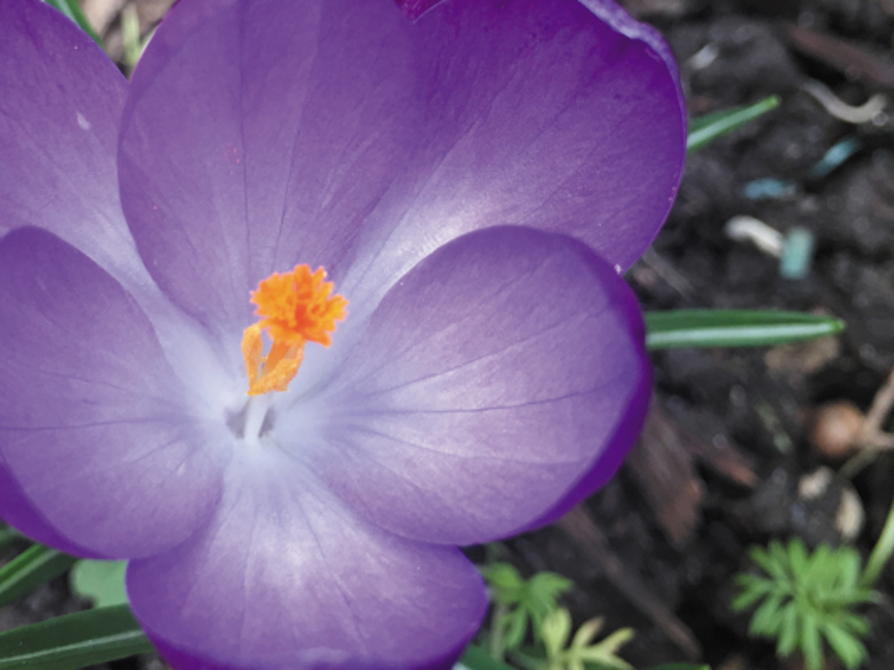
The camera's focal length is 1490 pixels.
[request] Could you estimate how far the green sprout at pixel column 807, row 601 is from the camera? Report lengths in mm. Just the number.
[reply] 159
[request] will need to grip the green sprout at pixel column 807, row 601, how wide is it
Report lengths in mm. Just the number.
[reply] 13
